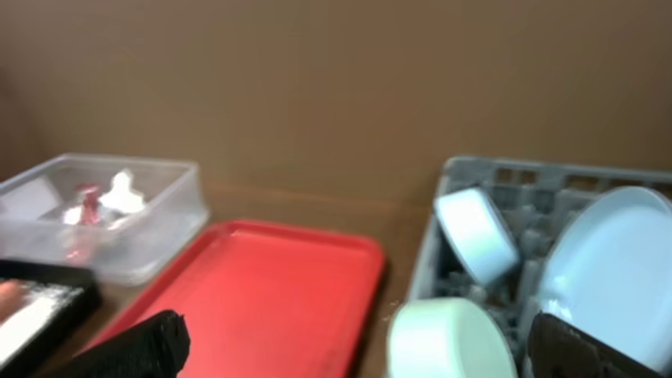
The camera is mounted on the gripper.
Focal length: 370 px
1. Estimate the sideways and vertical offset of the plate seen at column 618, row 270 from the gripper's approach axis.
The gripper should go 23.5 cm right and 12.5 cm down.
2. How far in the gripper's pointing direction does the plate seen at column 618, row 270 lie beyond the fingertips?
19.8 cm along the approach axis.
